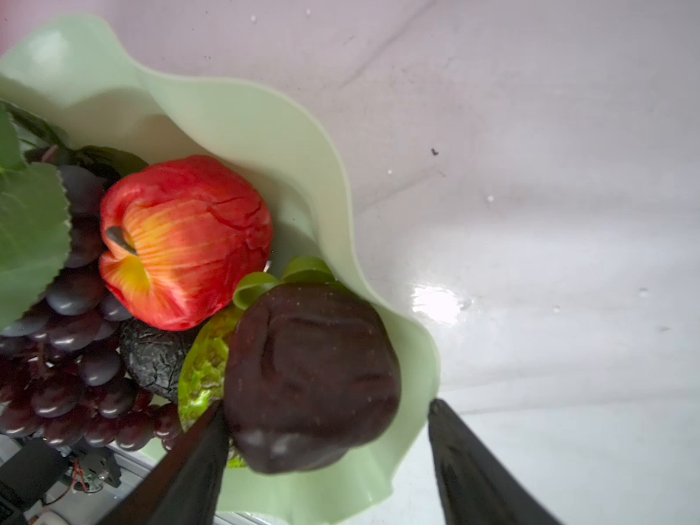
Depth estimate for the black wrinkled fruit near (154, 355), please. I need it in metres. Estimated at 0.144 metres.
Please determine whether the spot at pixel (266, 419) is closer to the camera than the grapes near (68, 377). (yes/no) yes
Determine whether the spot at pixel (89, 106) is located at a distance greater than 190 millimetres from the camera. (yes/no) no
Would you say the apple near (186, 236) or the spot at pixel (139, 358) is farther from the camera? The spot at pixel (139, 358) is further.
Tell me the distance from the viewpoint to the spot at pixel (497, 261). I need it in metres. The depth is 0.137 metres.
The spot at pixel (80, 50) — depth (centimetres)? Estimated at 7.7 centimetres.
